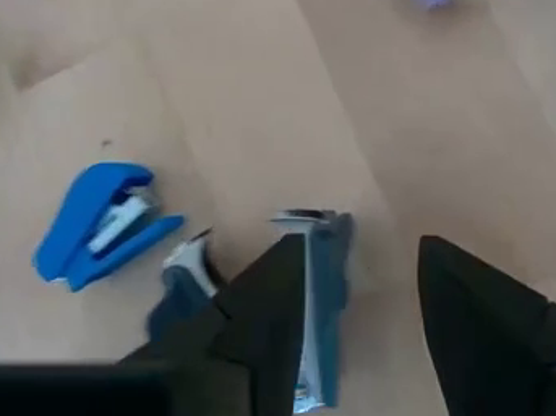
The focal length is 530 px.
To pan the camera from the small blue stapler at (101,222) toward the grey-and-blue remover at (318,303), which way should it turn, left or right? right
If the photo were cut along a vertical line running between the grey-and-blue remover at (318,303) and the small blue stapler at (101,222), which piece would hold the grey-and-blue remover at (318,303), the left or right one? right
